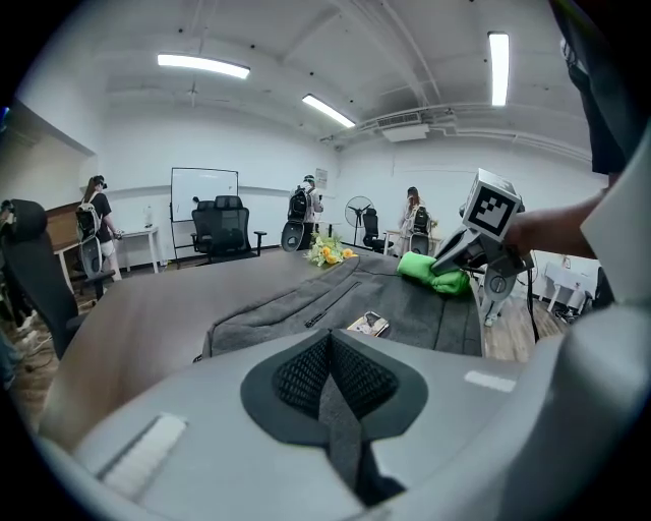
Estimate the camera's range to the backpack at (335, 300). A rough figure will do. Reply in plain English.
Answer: The image puts the backpack at (335, 300) at a depth of 28 cm.
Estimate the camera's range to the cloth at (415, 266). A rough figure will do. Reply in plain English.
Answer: The image puts the cloth at (415, 266) at a depth of 28 cm.
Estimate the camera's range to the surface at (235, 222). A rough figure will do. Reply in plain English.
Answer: The image puts the surface at (235, 222) at a depth of 164 cm.
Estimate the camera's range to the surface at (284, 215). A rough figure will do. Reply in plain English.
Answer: The image puts the surface at (284, 215) at a depth of 363 cm.
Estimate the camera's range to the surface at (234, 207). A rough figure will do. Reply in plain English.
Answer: The image puts the surface at (234, 207) at a depth of 162 cm.
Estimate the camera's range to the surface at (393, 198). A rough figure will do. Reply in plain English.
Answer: The image puts the surface at (393, 198) at a depth of 339 cm.
